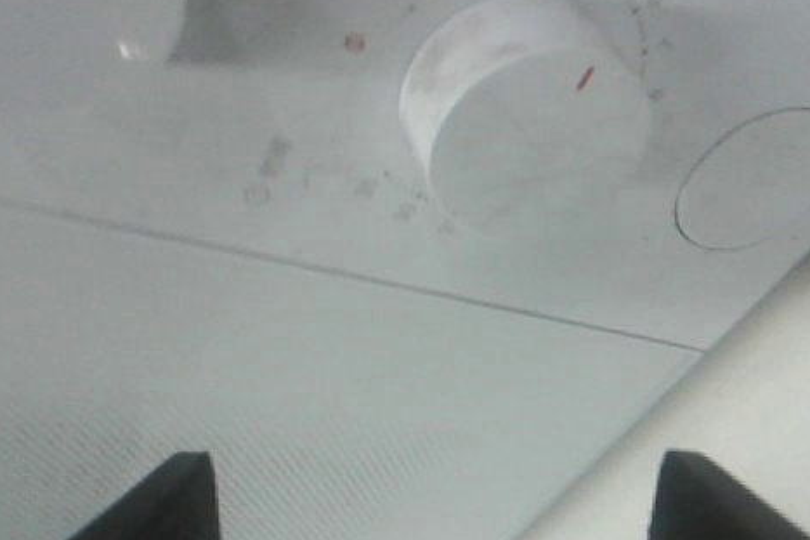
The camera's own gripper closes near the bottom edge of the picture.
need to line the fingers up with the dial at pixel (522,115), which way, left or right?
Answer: right
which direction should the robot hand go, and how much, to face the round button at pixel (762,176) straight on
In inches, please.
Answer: right by 2.7 / up by 1.2
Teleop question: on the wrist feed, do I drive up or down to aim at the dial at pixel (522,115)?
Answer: up
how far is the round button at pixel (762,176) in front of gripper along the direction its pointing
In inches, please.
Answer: 2.7
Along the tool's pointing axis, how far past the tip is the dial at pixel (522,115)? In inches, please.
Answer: 1.1
